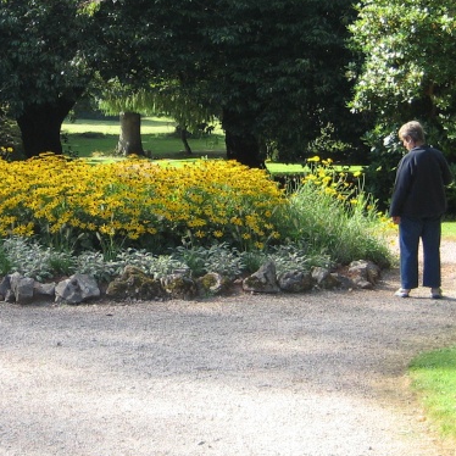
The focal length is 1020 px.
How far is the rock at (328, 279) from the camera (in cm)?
1008.2
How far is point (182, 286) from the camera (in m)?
9.633
